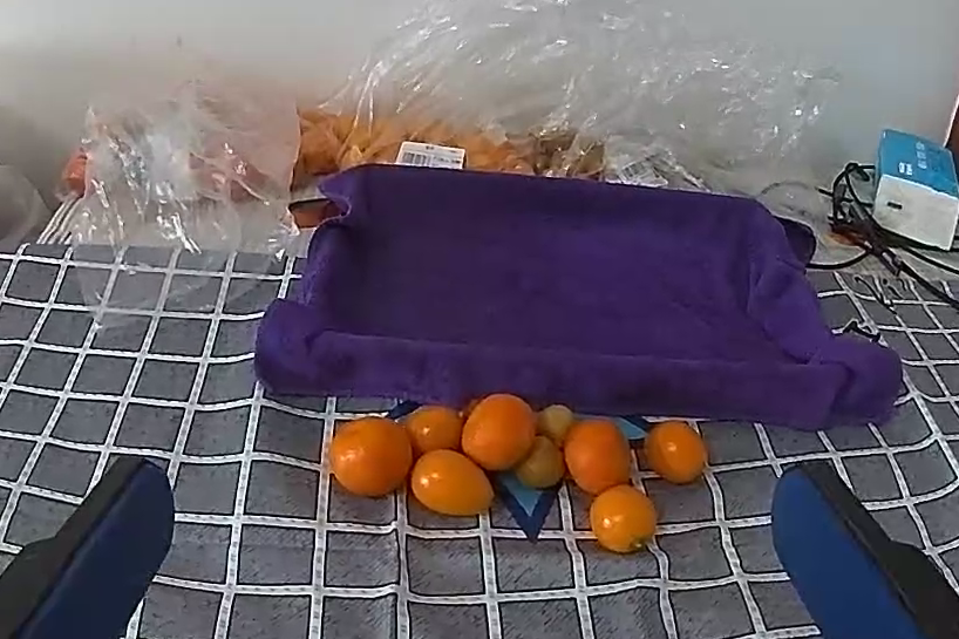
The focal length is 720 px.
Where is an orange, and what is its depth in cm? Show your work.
Position in the image: (501, 430)
Edge pixels: (476, 461), (524, 401)
Size in the image = sqrt((524 - 476)**2 + (461 - 401)**2) = 77 px
Real size ~ 3.9 cm
Depth = focal length * real size / size in the image = 720 * 3.9 / 77 = 36.5 cm
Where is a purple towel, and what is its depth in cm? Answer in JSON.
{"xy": [449, 283], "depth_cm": 50.0}
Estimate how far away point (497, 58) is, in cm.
61.9
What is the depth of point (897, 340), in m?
0.473
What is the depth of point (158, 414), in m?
0.382
